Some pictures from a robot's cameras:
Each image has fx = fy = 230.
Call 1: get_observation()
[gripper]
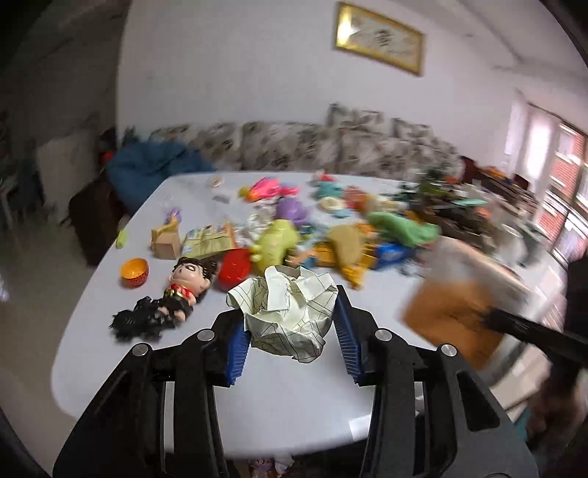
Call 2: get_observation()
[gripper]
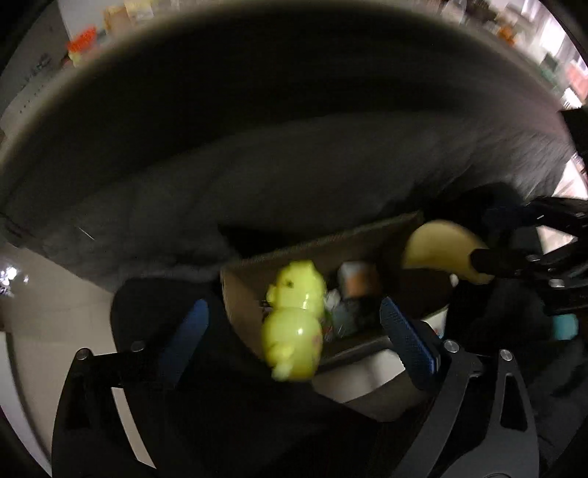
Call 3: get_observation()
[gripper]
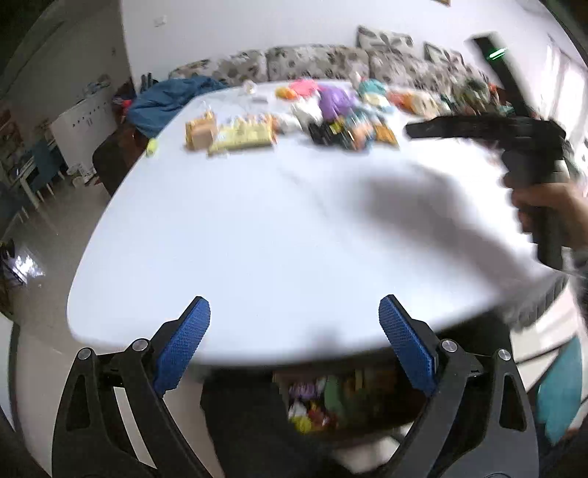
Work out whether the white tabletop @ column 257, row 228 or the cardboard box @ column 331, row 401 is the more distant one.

cardboard box

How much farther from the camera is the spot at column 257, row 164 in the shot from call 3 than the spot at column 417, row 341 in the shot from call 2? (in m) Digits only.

0.22

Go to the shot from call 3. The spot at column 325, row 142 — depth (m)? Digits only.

0.31

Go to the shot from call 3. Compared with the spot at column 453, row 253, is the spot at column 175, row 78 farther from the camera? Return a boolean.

true

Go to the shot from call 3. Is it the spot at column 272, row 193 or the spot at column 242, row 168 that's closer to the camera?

spot at column 272, row 193

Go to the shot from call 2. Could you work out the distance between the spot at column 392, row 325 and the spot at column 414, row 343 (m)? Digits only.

0.02

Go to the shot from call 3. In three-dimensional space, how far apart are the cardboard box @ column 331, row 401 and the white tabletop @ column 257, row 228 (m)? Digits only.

0.67

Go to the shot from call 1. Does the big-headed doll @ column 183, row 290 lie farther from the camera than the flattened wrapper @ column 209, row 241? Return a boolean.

false

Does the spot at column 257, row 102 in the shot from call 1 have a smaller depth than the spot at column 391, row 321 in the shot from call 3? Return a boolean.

false

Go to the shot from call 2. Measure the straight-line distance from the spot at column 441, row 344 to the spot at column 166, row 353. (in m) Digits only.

0.10

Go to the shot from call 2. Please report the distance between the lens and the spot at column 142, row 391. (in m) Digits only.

0.04

